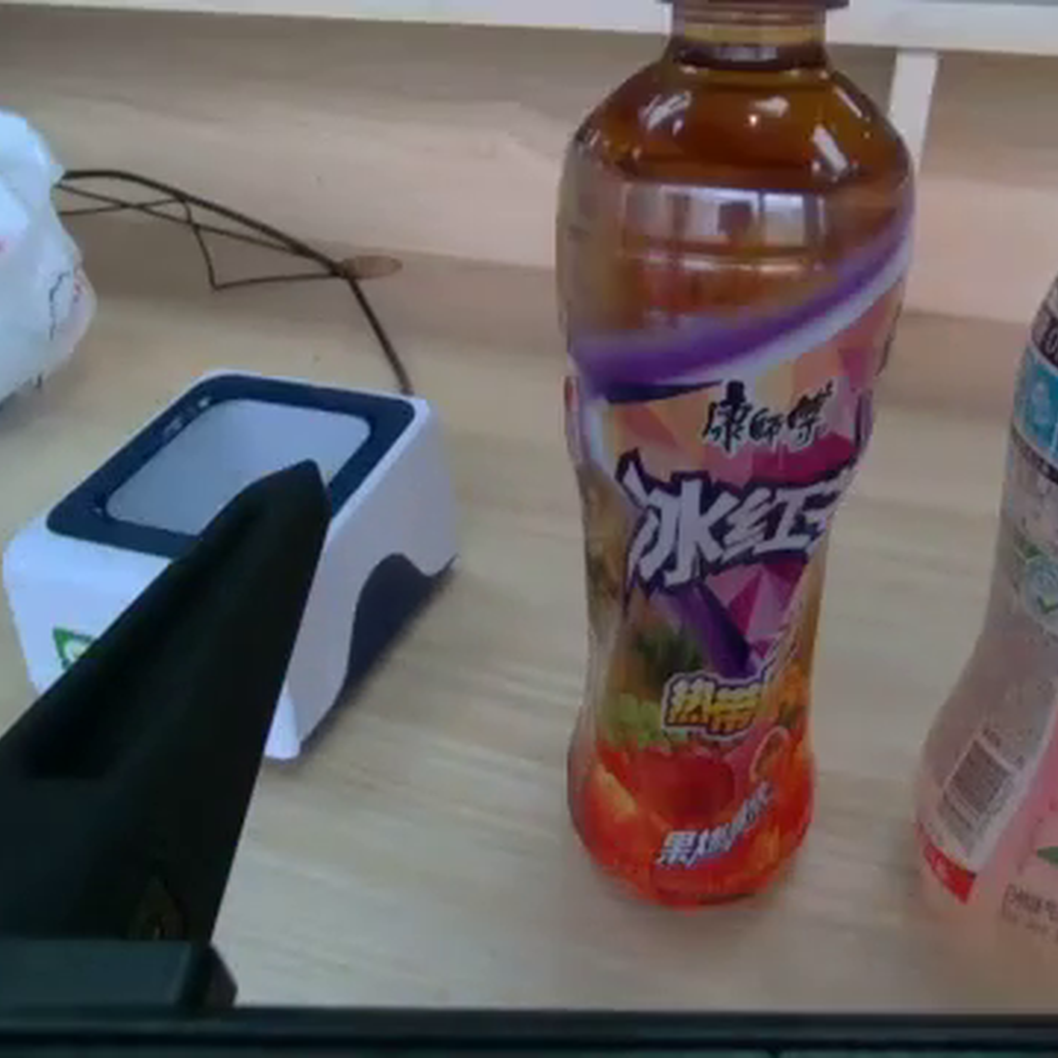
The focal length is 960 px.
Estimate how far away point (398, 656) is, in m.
0.324
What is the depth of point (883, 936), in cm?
24.6
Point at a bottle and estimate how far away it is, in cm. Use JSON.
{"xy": [739, 166], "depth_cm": 14.4}
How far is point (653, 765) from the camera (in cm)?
21.9
